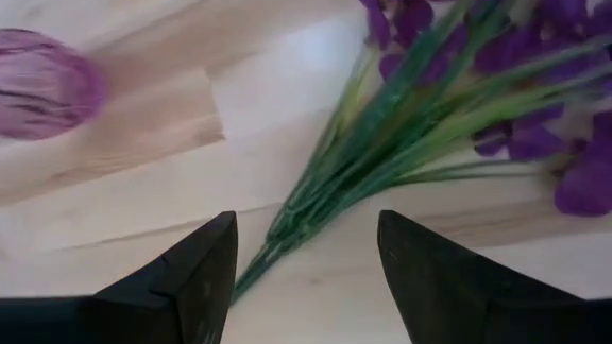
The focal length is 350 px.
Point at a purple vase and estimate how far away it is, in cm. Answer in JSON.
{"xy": [15, 83], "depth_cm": 17.9}
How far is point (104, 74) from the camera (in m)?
0.225
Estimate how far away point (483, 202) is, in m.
0.168
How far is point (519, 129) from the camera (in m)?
0.157
